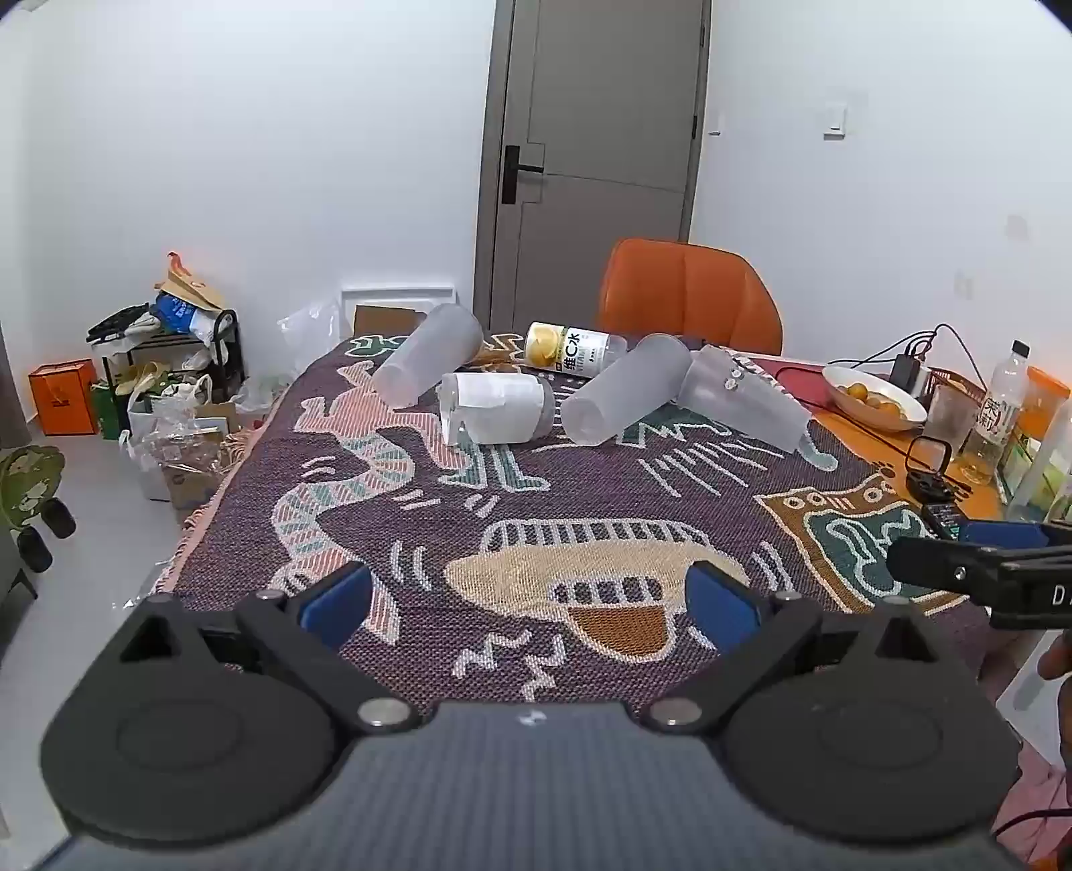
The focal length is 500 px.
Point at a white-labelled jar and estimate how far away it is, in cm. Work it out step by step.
Position in the image: (500, 405)
Opposite edges: (495, 372), (497, 444)
Size in pixels = √((497 − 495)² + (444 − 372)²) = 72 px
Physical size ≈ 6.5 cm
Depth = focal length × physical size / size in pixels = 500 × 6.5 / 72 = 45.1 cm
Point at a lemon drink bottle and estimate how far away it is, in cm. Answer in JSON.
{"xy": [574, 349], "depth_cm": 59.1}
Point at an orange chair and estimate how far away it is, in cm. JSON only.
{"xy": [691, 293], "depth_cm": 103.1}
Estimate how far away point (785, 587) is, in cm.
32.5
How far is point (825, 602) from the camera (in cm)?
31.0
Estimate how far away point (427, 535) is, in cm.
34.9
